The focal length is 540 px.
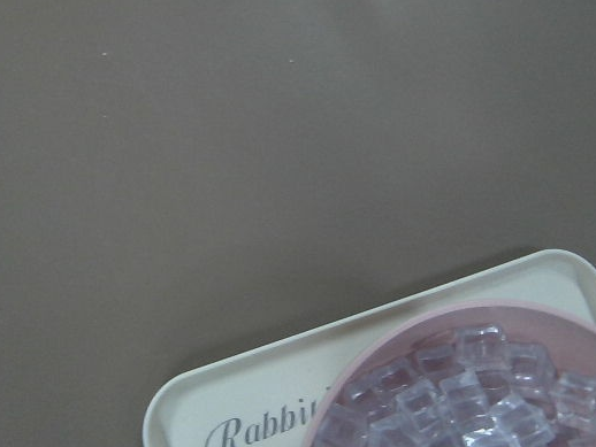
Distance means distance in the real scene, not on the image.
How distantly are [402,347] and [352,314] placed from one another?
2.07 inches

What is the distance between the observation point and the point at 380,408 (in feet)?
0.944

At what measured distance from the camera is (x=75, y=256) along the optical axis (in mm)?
330

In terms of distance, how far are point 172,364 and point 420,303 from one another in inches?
6.34

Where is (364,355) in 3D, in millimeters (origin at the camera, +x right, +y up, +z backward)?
(30, -60, -241)

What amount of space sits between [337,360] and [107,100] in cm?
22.5

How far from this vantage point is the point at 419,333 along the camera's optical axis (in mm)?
288

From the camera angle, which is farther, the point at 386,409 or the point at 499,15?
the point at 499,15

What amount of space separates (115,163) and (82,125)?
0.033 m

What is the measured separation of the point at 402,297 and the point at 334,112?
133 mm

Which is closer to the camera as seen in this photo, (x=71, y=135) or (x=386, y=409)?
(x=386, y=409)

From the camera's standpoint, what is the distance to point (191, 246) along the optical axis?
1.115 ft

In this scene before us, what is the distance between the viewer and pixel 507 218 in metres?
0.370

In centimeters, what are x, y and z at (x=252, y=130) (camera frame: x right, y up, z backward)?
(-3.0, 6.2, -35.8)

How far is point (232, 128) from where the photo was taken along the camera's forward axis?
357 millimetres

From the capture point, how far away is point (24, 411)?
310 mm

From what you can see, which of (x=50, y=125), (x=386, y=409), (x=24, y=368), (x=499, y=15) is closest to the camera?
(x=386, y=409)

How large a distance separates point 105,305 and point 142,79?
0.150 metres

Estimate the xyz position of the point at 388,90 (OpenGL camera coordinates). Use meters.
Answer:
(0.063, 0.093, -0.375)

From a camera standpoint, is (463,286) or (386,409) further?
(463,286)

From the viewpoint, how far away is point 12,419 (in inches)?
12.15

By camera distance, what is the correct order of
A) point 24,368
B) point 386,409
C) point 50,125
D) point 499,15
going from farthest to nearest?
point 499,15 > point 50,125 > point 24,368 > point 386,409

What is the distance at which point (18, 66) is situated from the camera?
1.135ft
